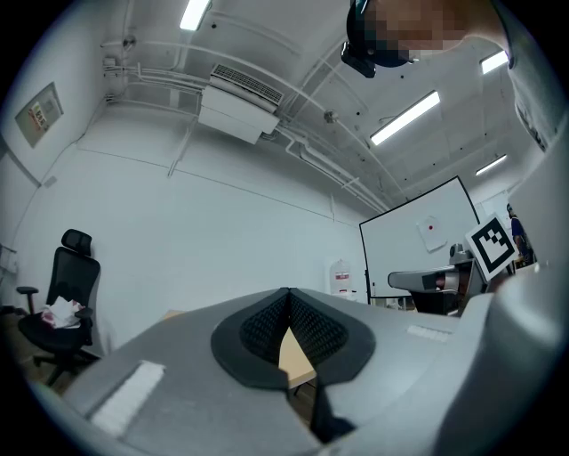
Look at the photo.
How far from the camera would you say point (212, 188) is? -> 131.2 centimeters
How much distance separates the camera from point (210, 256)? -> 111.7 centimeters
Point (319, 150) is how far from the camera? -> 209.7 centimeters
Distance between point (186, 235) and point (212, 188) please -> 56.8 centimeters
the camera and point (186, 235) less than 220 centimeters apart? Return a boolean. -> True
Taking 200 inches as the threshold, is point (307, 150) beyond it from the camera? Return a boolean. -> False
